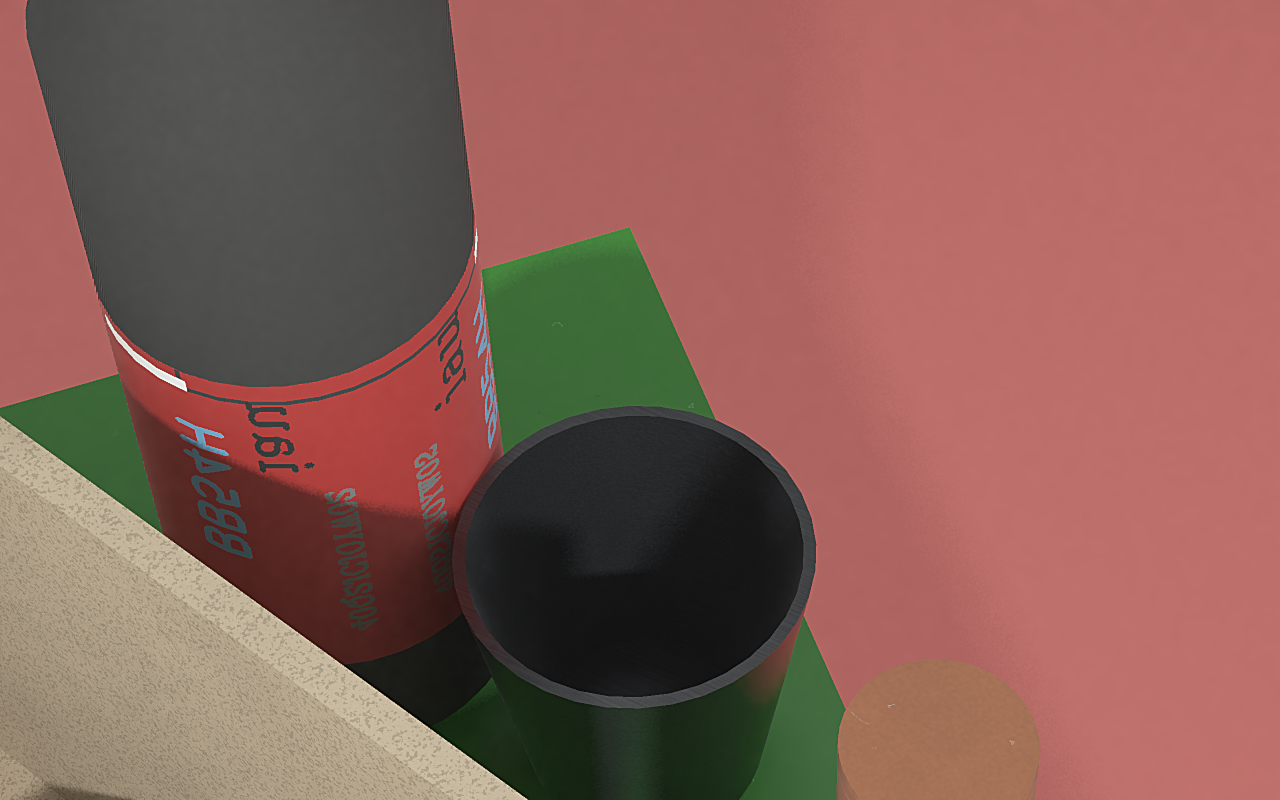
camera depth of the cup at x=637, y=600 ... 0.83 meters
closer: the point at x=230, y=779 or the point at x=93, y=470 ... the point at x=230, y=779
lens-to-point at x=438, y=154 distance ... 0.68 meters
depth reading for the point at x=752, y=23 ... 2.11 meters
depth at the point at x=396, y=550 ... 0.77 meters
the cup at x=637, y=600 to the point at x=544, y=710 straight line ... 0.09 meters
